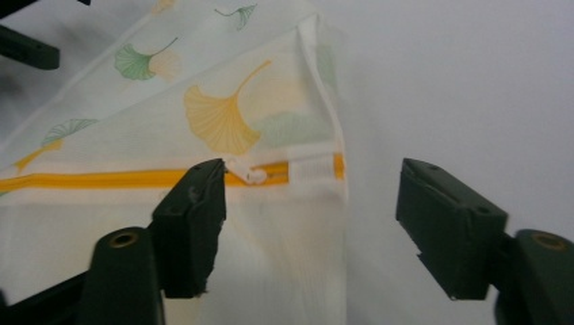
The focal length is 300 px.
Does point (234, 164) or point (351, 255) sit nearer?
point (351, 255)

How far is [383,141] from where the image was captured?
188 mm

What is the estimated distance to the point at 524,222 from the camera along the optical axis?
0.15 meters

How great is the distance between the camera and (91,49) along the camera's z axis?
0.977ft

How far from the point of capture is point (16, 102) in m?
0.27

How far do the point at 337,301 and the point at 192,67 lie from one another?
0.22m

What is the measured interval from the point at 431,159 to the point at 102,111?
260 millimetres

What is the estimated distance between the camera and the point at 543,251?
0.203ft

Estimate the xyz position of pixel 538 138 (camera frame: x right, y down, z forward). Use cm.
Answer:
(15.0, -1.4, 17.4)

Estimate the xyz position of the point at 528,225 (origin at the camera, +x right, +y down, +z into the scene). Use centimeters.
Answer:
(12.7, 3.3, 15.3)

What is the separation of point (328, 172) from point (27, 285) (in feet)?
0.61

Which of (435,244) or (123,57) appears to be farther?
(123,57)

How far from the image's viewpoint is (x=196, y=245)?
7.2 centimetres

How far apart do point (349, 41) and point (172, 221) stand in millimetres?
218

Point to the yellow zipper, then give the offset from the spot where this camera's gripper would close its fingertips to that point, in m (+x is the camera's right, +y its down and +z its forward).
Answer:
[122, 180], offset (-0.112, 0.005, 0.073)

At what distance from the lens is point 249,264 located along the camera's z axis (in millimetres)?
167

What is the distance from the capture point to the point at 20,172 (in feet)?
0.64

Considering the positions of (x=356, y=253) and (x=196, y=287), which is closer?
(x=196, y=287)
